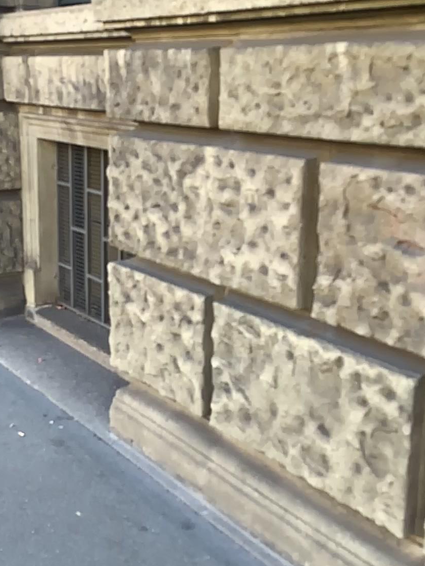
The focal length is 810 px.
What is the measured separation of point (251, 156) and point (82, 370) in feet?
6.28

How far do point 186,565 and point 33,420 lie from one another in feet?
4.02

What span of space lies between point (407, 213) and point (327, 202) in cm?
28

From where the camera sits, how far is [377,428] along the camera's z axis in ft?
7.16

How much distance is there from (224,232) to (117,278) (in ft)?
2.28

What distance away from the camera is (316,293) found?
7.59 ft

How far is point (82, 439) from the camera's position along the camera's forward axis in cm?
334

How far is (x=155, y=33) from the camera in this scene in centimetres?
282

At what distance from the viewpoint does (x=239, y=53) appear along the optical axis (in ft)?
7.97

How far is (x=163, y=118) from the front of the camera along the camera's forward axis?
2755 millimetres

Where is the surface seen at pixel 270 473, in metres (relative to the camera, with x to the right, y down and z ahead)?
(0.19, 0.62, 2.63)

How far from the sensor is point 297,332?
7.84 feet

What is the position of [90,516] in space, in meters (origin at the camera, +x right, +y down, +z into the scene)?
(-0.42, 0.80, 2.79)

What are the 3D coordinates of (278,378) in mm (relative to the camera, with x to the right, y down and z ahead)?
(198, 289, 2475)

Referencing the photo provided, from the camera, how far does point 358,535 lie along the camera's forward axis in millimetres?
2300

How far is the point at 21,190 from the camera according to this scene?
471 centimetres

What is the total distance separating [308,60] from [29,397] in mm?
2205
